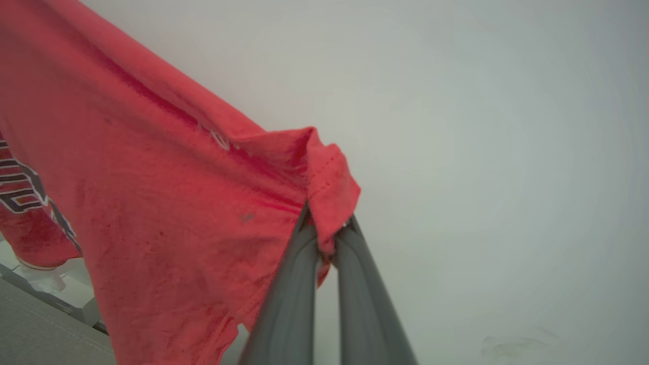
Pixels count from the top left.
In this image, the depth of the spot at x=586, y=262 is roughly 29 cm.
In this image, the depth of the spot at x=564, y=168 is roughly 26 cm.
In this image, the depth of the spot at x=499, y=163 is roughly 26 cm.
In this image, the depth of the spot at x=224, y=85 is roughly 28 cm.
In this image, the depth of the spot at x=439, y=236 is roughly 31 cm.
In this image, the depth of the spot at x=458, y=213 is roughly 29 cm.
